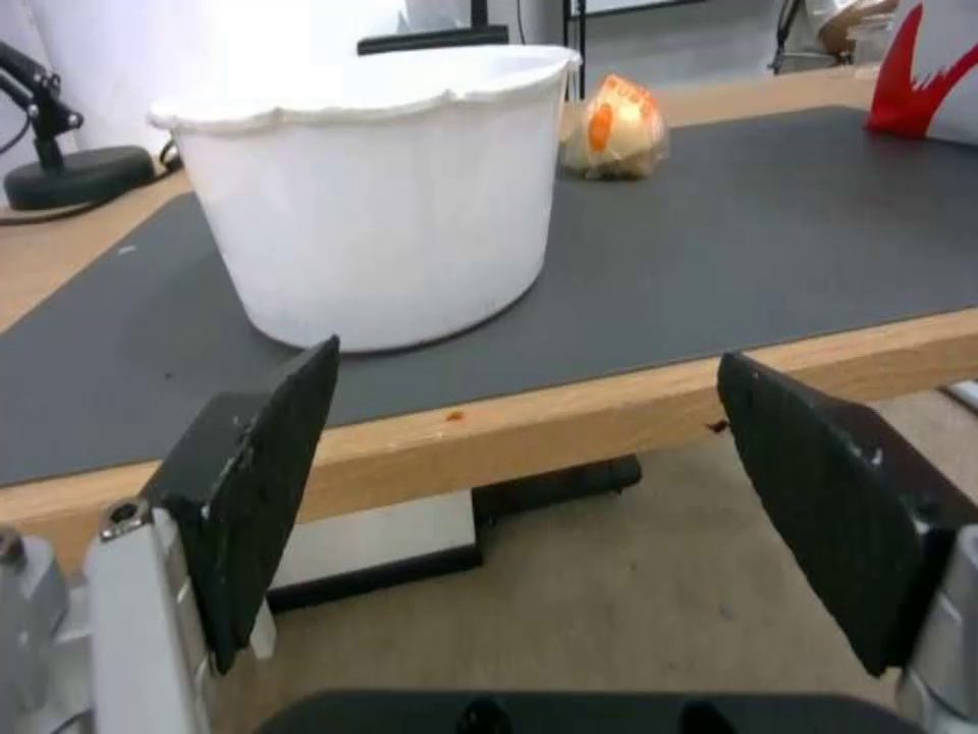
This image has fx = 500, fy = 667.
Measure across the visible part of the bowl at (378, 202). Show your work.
Real size ≈ 18.5 cm
Edge pixels: (214, 240), (556, 162)
Size in pixels = √((556 − 214)² + (240 − 162)²) = 351 px
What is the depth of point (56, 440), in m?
0.228
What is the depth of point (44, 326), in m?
0.316
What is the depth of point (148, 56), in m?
0.695
